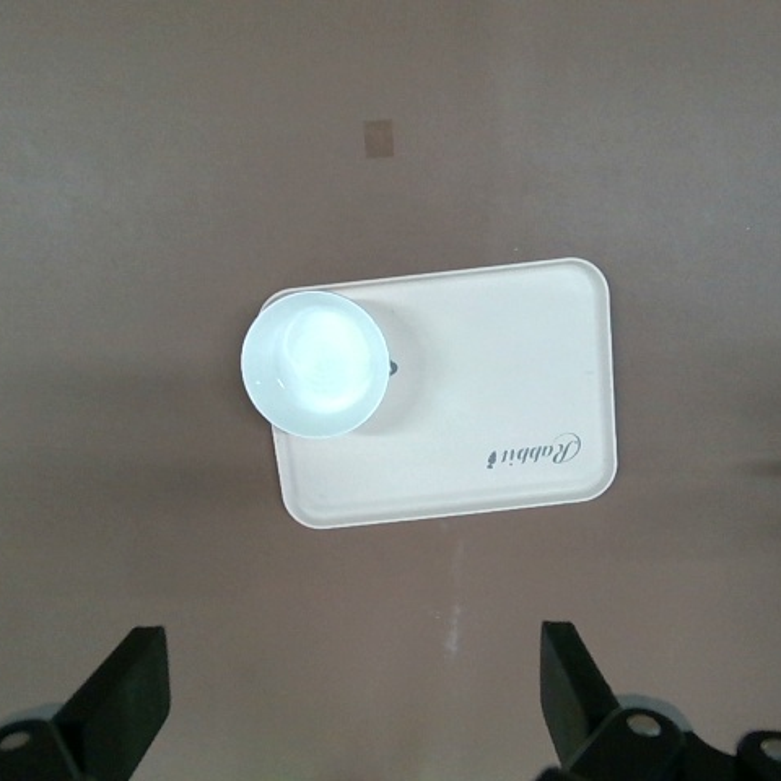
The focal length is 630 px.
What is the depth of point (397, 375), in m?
0.561
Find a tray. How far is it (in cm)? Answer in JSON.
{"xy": [508, 407], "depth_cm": 56.6}
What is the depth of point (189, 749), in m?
0.633
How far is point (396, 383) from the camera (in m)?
0.562
